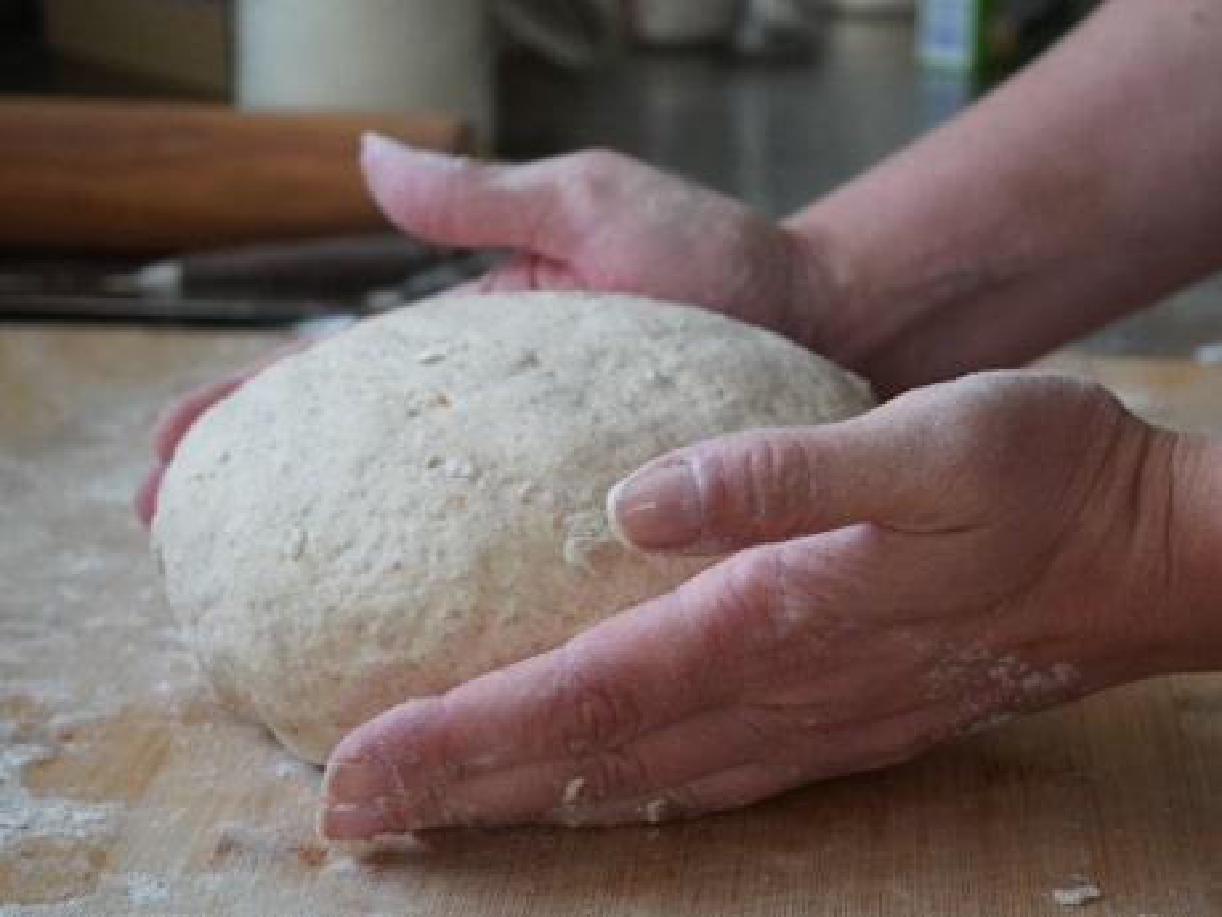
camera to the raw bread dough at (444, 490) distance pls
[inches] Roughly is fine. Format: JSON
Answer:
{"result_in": 29}
